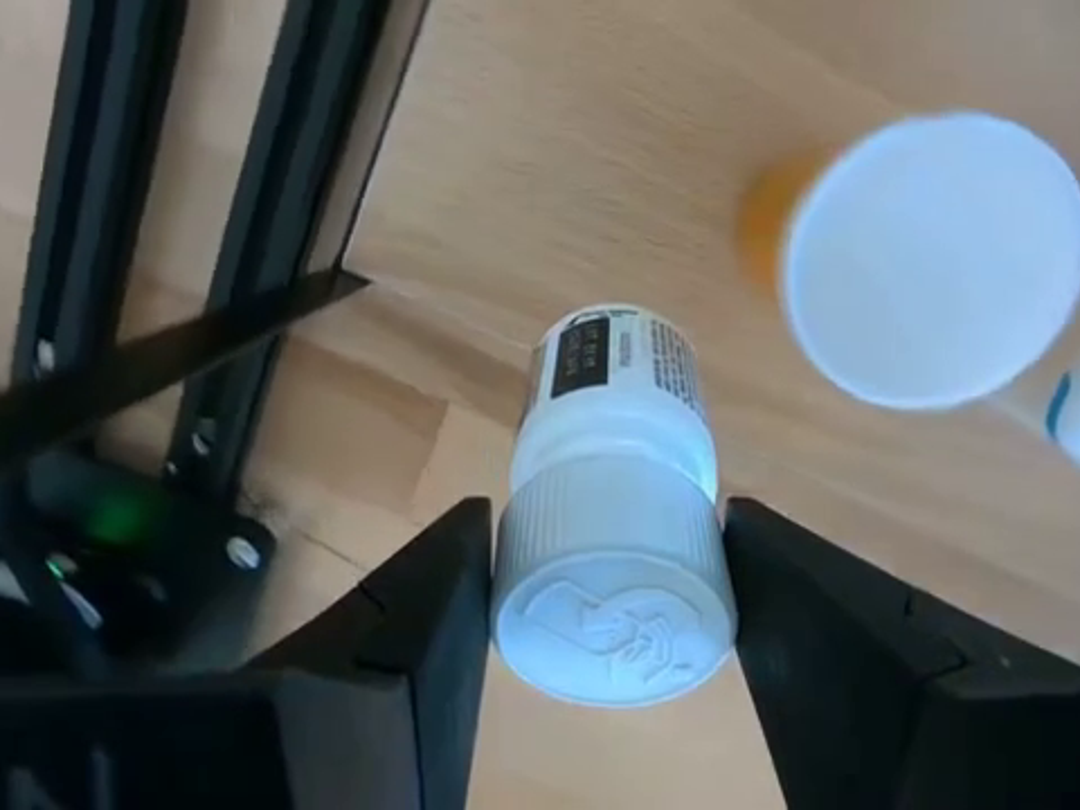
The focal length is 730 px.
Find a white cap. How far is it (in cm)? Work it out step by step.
Pixel: (613, 606)
Endpoints: (614, 455), (614, 705)
Apparent size = 705 - 455 = 250 px
Real size: about 3.4 cm
Distance = focal length * real size / apparent size = 730 * 3.4 / 250 = 9.9 cm
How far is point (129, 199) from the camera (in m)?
0.221
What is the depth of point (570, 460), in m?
0.105
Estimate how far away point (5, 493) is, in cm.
22.7
